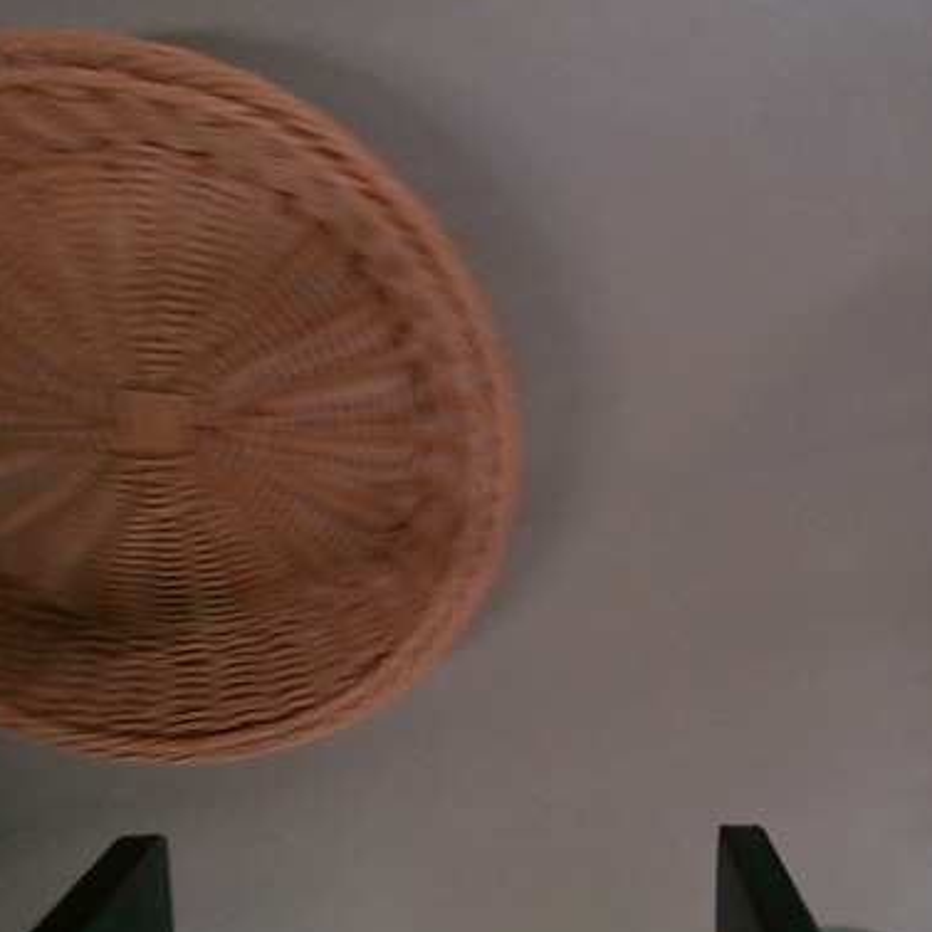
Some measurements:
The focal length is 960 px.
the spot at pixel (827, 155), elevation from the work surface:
0.0 centimeters
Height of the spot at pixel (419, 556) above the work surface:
3.5 centimeters
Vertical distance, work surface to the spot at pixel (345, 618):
3.0 centimeters
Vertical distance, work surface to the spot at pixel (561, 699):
0.0 centimeters
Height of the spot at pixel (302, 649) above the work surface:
3.2 centimeters
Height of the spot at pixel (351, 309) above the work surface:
1.7 centimeters
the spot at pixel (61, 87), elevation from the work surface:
5.3 centimeters
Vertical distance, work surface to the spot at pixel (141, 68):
5.8 centimeters
